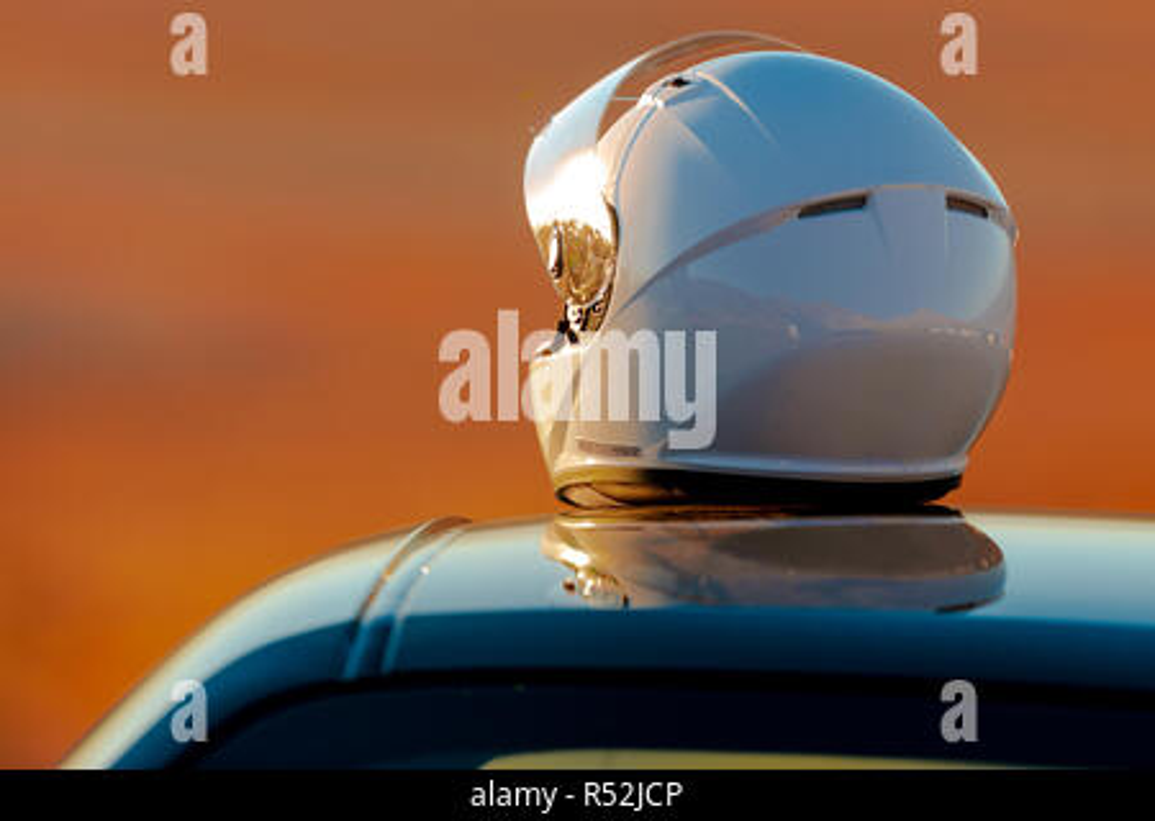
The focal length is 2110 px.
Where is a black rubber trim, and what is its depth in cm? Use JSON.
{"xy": [745, 488], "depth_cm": 133.4}
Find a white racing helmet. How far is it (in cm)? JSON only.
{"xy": [763, 286], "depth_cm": 131.8}
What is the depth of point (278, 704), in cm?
87.6
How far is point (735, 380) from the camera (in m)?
1.32
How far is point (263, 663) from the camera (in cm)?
90.0
